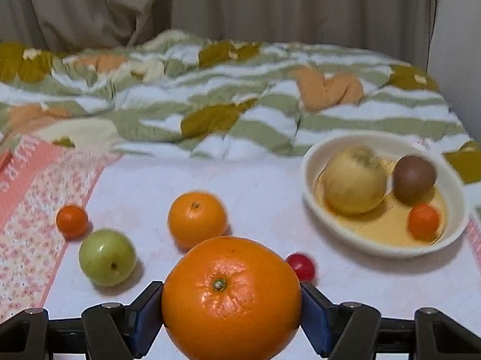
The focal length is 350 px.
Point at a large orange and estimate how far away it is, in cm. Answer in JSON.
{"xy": [230, 298], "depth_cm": 11.2}
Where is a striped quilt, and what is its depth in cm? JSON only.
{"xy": [180, 94], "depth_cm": 98.4}
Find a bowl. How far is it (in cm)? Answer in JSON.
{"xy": [390, 145], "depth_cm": 42.2}
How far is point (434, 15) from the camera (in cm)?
107.3
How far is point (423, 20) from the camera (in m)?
1.111
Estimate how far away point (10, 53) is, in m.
0.980
